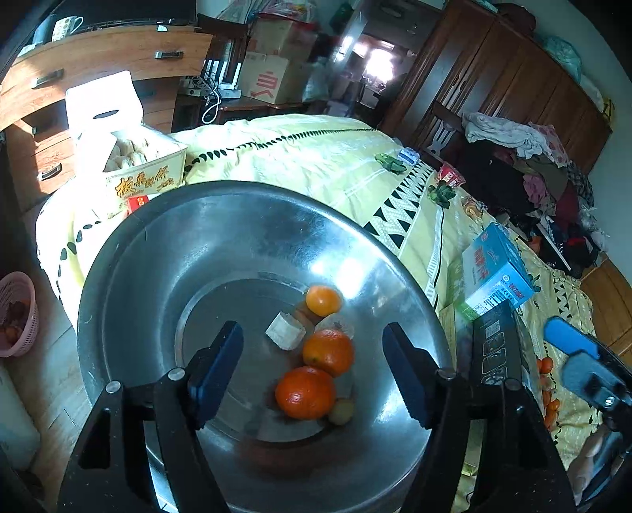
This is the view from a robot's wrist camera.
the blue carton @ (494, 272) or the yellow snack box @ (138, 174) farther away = The blue carton.
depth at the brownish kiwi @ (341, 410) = 177 mm.
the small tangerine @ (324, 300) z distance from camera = 251 mm.
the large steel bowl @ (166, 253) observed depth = 163 mm.
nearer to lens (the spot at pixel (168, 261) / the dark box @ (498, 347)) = The spot at pixel (168, 261).
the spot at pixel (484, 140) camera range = 1195 mm.
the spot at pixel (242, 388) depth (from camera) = 173 mm.
